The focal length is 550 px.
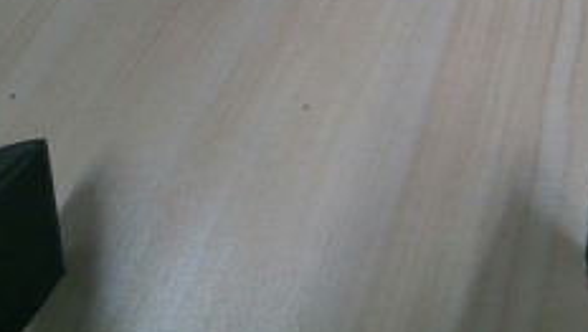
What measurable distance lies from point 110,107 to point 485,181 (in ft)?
0.244

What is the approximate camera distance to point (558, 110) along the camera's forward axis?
4.43 inches

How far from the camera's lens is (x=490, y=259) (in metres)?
0.100

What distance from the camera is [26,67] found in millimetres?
111

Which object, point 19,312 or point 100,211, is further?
point 100,211

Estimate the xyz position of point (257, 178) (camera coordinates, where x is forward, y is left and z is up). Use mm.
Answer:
(104, 7, -2)

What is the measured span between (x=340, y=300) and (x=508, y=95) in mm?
54

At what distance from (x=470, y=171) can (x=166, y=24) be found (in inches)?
2.74

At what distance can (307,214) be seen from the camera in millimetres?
102

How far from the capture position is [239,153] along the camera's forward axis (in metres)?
0.106

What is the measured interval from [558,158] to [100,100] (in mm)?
91

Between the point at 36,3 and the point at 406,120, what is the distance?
8.4 cm

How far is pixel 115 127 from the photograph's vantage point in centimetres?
10.7

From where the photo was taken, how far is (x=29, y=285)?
3.01 inches

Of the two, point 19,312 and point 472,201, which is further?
point 472,201

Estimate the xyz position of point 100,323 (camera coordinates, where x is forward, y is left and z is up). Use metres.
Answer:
(0.093, 0.033, -0.026)

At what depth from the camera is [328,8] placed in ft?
0.393

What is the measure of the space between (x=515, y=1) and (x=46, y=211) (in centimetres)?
10.6

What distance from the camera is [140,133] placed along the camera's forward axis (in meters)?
0.106

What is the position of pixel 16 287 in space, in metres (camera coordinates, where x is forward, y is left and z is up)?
(0.074, 0.038, -0.016)
